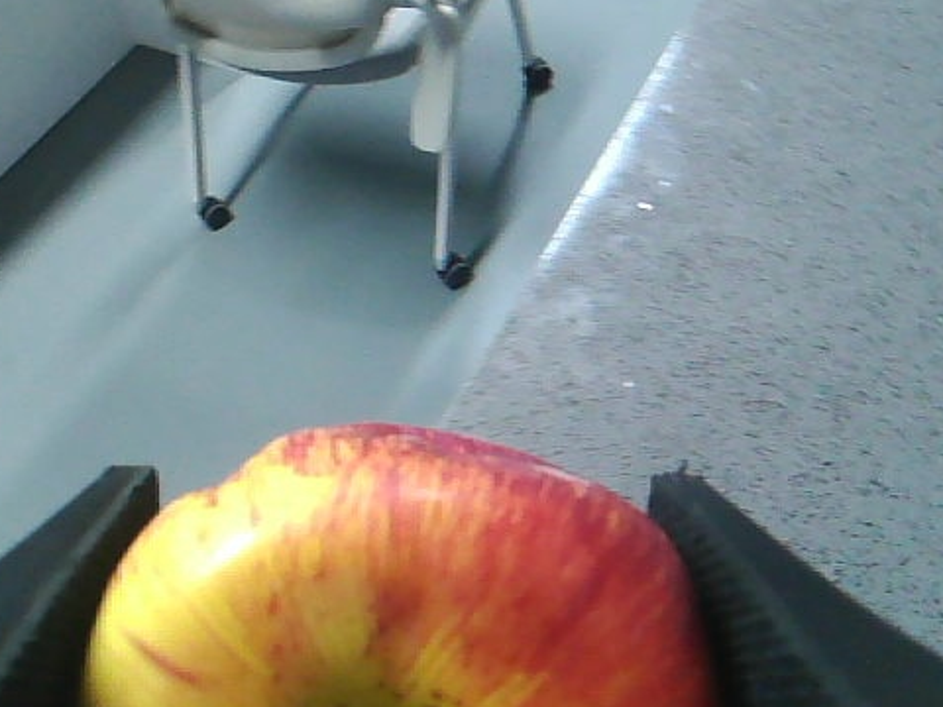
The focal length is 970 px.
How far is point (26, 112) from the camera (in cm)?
203.6
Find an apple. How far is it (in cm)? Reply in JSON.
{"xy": [403, 613], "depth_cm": 9.1}
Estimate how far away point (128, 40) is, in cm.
219.9
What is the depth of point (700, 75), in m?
0.646
